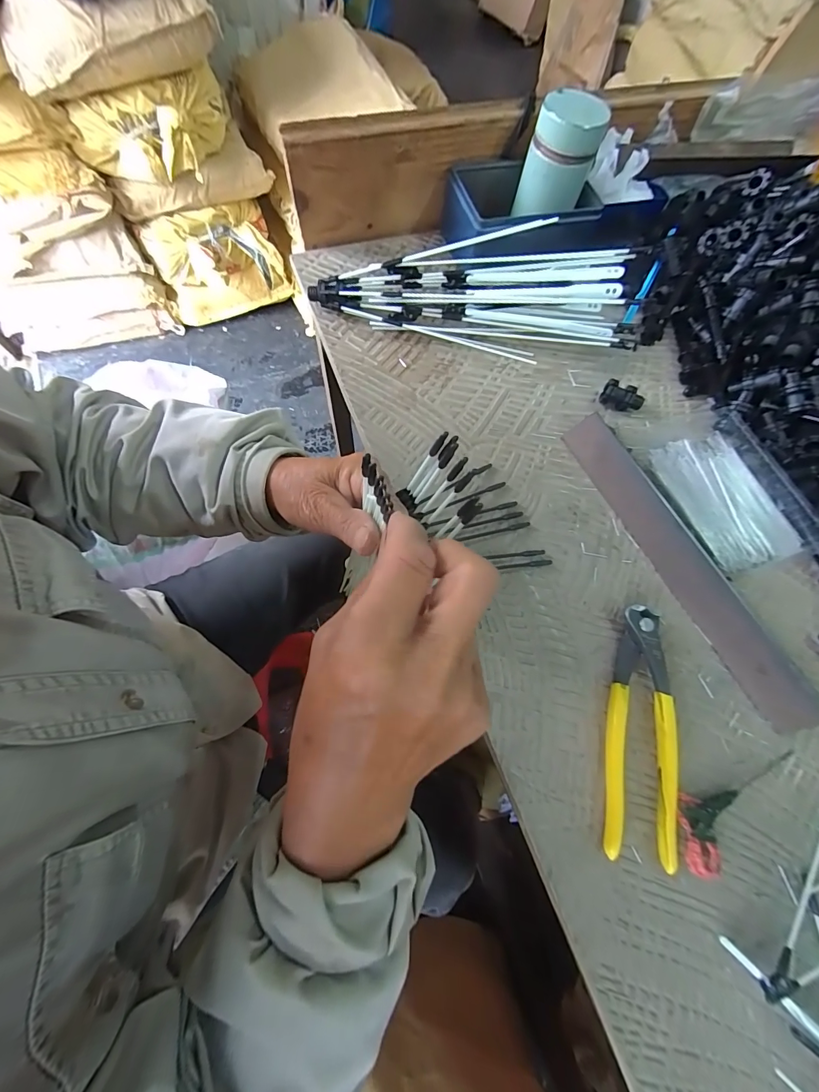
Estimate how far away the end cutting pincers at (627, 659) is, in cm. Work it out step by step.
Opposite edges: (659, 619), (659, 861)
True size ≈ 17.1 cm
Size in the image = 861 - 619 = 242 px
Focal length ≈ 400 px
Distance from the camera = focal length × true size / size in the image = 400 × 17.1 / 242 = 28.3 cm
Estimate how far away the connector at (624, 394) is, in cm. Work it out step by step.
Opposite edges: (597, 398), (644, 398)
True size ≈ 4.5 cm
Size in the image = 644 - 597 = 47 px
Distance from the camera = focal length × true size / size in the image = 400 × 4.5 / 47 = 38.3 cm
